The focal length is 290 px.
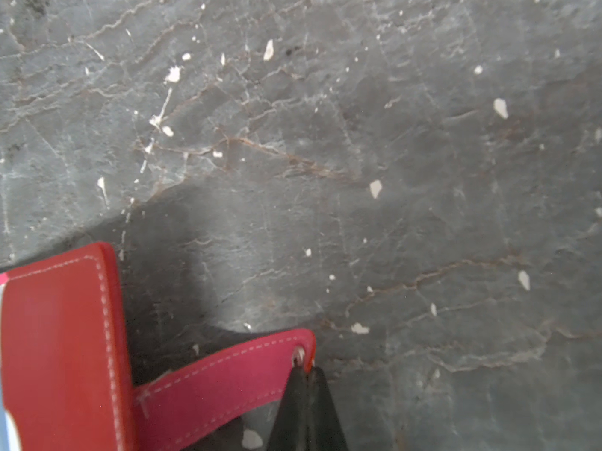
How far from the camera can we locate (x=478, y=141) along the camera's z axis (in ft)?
0.325

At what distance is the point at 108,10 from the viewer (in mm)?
111

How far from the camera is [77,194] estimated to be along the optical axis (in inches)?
4.47

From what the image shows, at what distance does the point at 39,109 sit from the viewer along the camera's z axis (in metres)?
0.114

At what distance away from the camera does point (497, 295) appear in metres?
0.100

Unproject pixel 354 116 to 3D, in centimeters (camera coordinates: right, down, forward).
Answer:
(1.9, -3.7, 10.3)

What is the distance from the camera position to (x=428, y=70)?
100mm

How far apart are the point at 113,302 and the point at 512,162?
0.458 ft

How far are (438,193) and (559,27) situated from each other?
0.068m

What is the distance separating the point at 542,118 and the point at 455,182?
0.036m

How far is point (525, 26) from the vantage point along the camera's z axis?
0.097 meters

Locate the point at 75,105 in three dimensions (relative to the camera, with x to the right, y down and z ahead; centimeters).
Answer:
(-8.7, -4.4, 11.3)

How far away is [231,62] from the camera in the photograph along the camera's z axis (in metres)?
0.107

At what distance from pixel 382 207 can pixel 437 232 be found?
21 mm

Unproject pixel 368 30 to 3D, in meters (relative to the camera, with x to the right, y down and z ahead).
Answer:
(0.025, -0.067, 0.102)

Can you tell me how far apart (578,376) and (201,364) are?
131 millimetres

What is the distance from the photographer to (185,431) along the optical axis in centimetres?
10.2

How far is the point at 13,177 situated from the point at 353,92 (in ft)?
0.447
